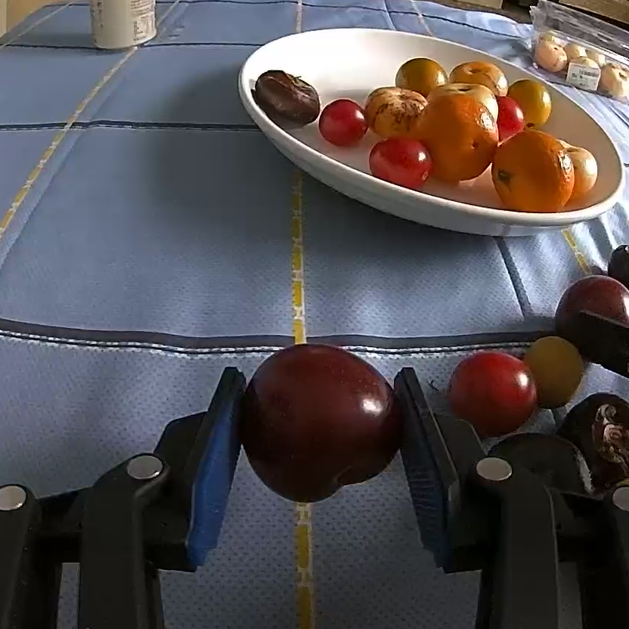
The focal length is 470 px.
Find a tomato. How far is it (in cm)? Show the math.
Position in the image: (400, 162)
Edge pixels: (371, 150), (430, 170)
Span in the image = √((430 - 371)² + (170 - 150)²) = 62 px
Actual span ≈ 3.1 cm
Distance = focal length · actual span / span in the image = 470 · 3.1 / 62 = 23.5 cm
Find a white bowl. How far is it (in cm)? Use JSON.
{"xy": [345, 63], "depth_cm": 34.5}
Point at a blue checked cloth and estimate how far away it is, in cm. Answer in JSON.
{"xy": [68, 237], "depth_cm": 20.6}
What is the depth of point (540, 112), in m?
0.304
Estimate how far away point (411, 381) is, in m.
0.110
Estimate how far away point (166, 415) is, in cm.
15.2
